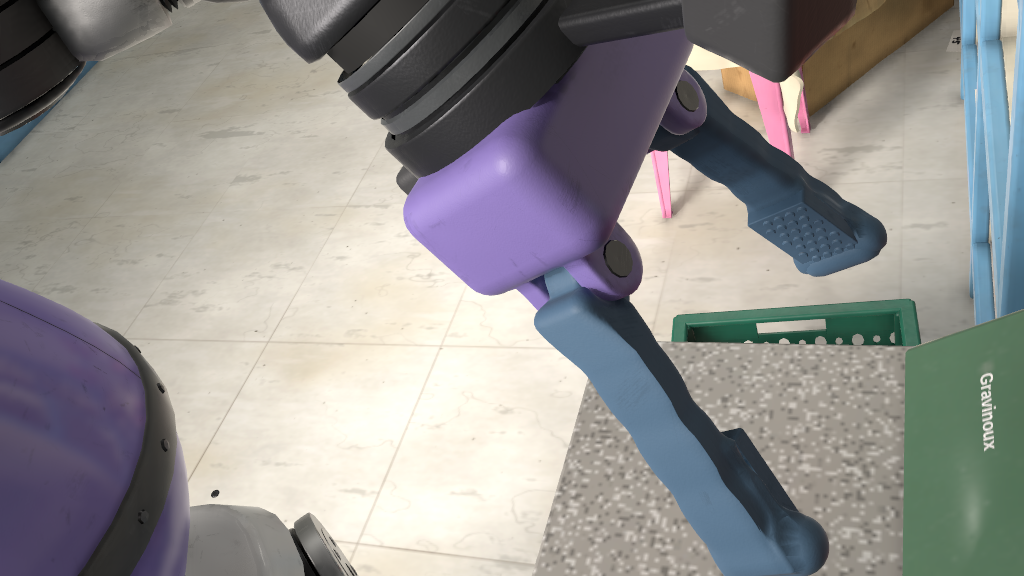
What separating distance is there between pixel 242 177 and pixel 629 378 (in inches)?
102.08

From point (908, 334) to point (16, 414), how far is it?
1156mm

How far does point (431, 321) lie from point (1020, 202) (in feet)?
4.349

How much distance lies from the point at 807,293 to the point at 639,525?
1.331 meters

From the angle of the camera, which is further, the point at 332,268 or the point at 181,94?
the point at 181,94

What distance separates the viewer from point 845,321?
1.408 meters

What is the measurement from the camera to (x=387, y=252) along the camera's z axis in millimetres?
2234

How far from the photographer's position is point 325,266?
2.267 m

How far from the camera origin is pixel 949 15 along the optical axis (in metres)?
2.240

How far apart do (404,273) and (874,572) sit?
1748 millimetres

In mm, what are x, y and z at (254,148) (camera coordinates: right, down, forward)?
(-750, -406, 2774)

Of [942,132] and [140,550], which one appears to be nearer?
[140,550]

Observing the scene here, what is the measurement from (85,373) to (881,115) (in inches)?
73.62

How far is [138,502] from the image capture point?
56.6 centimetres

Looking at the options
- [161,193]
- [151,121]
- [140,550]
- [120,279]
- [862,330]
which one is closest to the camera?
[140,550]

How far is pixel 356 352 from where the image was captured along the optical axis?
2.019 m

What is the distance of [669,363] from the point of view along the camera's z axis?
22.9cm

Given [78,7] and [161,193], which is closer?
[78,7]

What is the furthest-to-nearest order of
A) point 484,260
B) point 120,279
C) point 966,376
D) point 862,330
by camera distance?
1. point 120,279
2. point 862,330
3. point 966,376
4. point 484,260

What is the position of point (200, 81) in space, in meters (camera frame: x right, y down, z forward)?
(-1.050, -0.696, 3.210)

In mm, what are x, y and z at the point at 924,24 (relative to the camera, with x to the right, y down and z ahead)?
(964, -616, 2226)

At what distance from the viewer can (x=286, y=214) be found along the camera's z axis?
247.6 cm

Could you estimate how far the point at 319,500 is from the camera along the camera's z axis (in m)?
1.762
